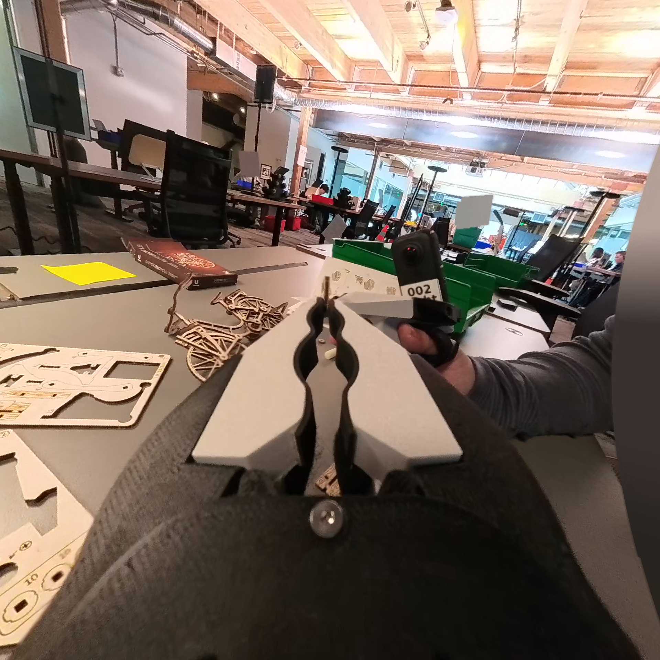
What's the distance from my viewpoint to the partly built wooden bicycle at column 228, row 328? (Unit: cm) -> 30.7 cm
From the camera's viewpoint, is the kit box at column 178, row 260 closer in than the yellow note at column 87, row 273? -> nope
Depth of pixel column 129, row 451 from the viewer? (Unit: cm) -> 17.9 cm
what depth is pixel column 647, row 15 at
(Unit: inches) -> 119.3 in
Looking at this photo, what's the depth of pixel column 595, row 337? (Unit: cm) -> 30.1 cm
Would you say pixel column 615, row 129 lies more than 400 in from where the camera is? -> nope
